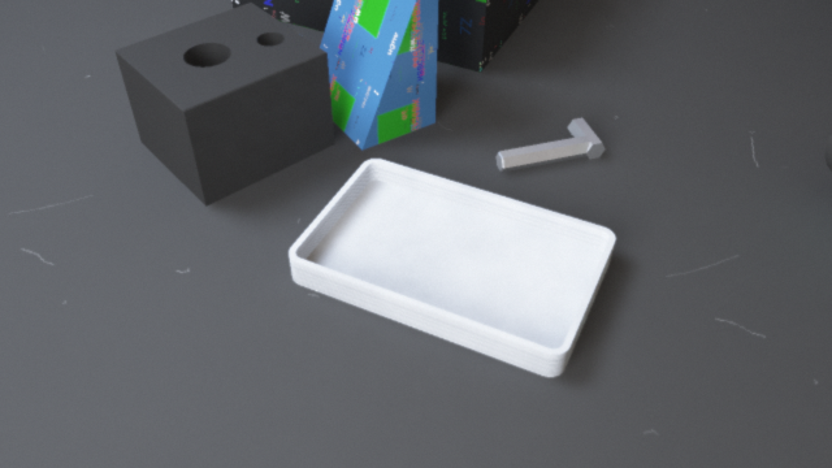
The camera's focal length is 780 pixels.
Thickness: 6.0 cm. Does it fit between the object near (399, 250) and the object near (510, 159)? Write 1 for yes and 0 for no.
0

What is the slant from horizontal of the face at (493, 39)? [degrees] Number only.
90

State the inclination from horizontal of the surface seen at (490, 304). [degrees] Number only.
0

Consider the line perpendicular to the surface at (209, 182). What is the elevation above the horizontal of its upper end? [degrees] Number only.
0

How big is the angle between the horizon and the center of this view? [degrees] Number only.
43

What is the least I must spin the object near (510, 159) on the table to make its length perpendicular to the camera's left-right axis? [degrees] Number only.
73

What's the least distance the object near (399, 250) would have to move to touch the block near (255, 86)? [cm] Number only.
3.3

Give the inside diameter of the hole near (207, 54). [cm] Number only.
2.1

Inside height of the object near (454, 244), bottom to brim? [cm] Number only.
1.0

